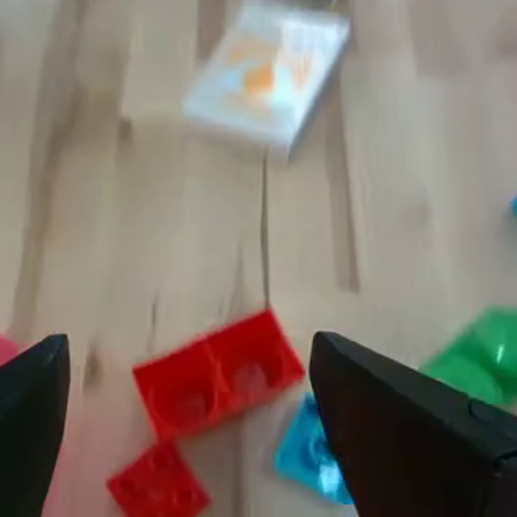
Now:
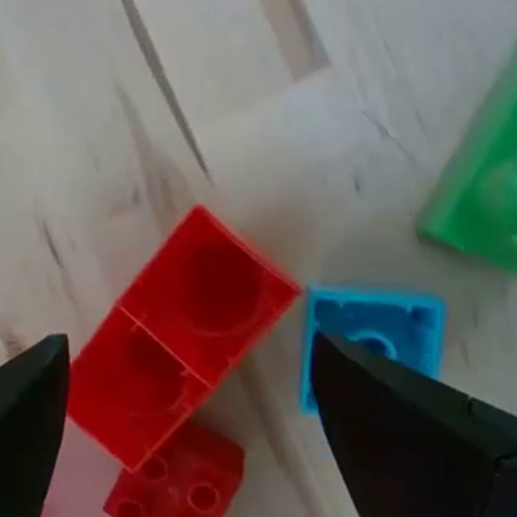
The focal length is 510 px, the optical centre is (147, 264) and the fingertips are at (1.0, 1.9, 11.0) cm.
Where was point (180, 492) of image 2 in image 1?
[169, 487]
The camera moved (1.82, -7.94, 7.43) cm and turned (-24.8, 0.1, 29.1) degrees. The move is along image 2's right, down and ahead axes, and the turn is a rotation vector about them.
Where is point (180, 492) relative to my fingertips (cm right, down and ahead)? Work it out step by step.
Same point in image 1: (169, 487)
Lens distortion: small
With the camera's turn undone = (169, 487) rotated by (24.8, -0.1, -29.1) degrees = (211, 227)
Disparity in y = 227 - 492 = -265 px
Pixels from centre = 227 - 264 = -37 px
Depth = (focal length × move down - pixels from centre × move ahead) / disparity = (510 × (-7.94) - (-37) × 7.43) / (-265) = (-4049.4 - (-274.91)) / (-265) = -3774.49 / (-265) = 14.2 cm
Right of the camera = (x - centre x) × depth / focal length = (180 - 147) × 14.2 / 510 = 0.9 cm
Down from the camera = (y - centre y) × depth / focal length = (492 - 264) × 14.2 / 510 = 6.3 cm
Offset = (right, down, depth) - fingertips = (0.9, 6.3, 14.2) - (1.0, 1.9, 11.0) = (-0.1, 4.4, 3.2) cm
Would closing now pinch that exact spot? no
